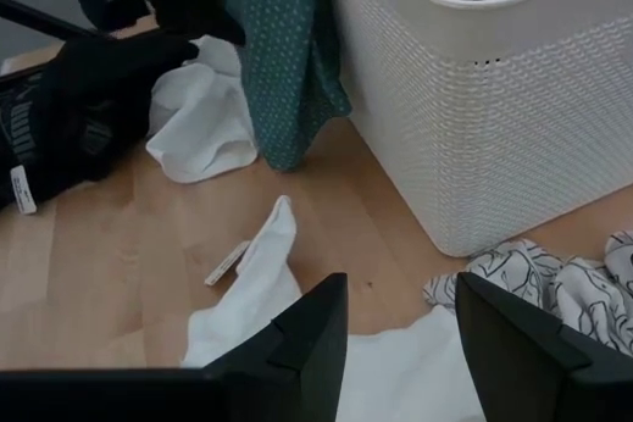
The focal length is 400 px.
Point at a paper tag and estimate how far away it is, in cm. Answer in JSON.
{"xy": [21, 189], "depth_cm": 42.4}
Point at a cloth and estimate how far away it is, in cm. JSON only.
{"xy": [296, 96], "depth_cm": 33.9}
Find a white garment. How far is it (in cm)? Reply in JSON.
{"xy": [199, 145], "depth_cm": 44.4}
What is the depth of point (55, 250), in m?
0.399
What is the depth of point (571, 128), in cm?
23.8
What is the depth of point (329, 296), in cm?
8.7
